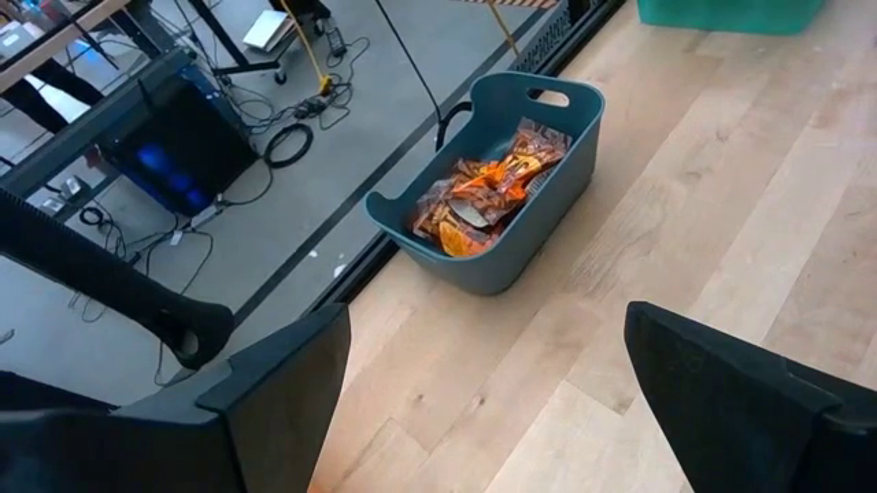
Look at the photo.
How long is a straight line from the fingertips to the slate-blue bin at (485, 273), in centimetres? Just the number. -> 23.7
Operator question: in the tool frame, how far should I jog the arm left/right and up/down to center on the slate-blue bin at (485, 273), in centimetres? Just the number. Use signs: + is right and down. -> 2.3, 7.9
